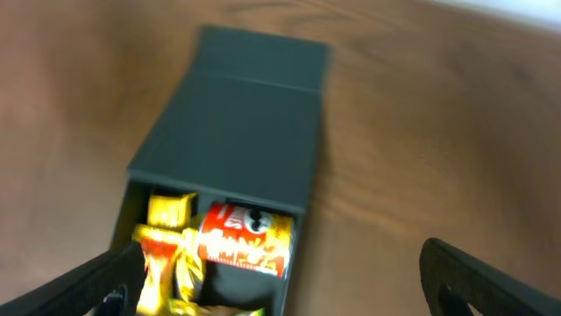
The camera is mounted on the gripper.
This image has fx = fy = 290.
<question>Someone directly in front of the camera, looking back at it, wants to face the yellow packet located at (168, 207). Should they turn left or right?</question>
<answer>Right.</answer>
<question>Looking at this photo directly, which side of the picture is the yellow packet located at (168, 207) on, left or right?</question>
<answer>Left.</answer>
